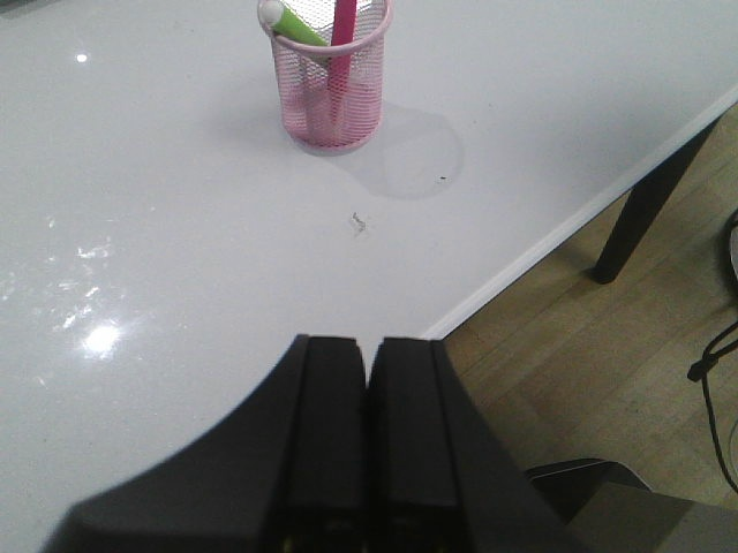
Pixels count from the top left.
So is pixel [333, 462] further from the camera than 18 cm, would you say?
no
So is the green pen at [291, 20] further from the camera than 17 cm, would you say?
yes
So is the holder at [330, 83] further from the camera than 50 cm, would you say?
no
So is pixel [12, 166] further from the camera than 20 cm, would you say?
yes
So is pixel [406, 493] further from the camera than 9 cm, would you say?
no
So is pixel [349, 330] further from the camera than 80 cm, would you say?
no
